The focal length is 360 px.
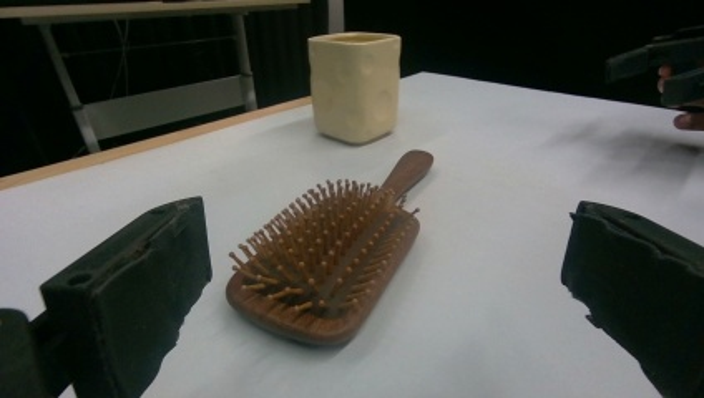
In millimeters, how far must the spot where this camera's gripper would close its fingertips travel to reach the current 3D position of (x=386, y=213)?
124

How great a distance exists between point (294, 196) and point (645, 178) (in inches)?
12.86

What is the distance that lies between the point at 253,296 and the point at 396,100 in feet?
0.993

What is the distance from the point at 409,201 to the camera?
0.309 meters

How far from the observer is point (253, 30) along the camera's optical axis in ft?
6.917

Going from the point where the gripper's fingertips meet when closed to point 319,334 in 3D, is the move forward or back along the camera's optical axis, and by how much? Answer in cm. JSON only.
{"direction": "forward", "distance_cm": 5.8}

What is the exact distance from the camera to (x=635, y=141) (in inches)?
16.25

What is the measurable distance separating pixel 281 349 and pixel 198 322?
52 millimetres

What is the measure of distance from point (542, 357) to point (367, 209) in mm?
122

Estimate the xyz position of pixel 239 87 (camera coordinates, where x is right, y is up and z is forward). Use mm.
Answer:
(-579, 580, 1854)

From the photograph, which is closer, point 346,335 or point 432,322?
point 346,335

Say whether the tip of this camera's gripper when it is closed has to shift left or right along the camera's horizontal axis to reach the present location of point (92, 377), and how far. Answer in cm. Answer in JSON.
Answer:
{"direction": "left", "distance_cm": 5.2}

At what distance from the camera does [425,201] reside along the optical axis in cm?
30.8

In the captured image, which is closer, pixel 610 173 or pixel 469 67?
pixel 610 173

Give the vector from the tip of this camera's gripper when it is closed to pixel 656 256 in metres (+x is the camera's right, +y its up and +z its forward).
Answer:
(0.046, -0.003, -0.048)

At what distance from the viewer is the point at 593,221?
78 mm

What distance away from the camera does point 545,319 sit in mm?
198

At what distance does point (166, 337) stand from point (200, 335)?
0.136 m

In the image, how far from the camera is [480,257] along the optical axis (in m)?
0.244

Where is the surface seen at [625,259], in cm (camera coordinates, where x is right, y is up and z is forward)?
(5.5, -1.2, 7.1)

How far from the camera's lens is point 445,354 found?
0.181 meters

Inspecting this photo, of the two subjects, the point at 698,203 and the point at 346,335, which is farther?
the point at 698,203

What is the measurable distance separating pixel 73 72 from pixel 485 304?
1859 millimetres

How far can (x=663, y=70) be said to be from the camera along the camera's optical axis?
362 mm

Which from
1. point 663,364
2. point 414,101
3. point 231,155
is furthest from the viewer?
point 414,101

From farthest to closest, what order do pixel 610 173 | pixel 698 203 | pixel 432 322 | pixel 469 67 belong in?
pixel 469 67 → pixel 610 173 → pixel 698 203 → pixel 432 322

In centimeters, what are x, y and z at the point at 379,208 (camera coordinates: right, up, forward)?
(1.7, -0.6, 23.2)
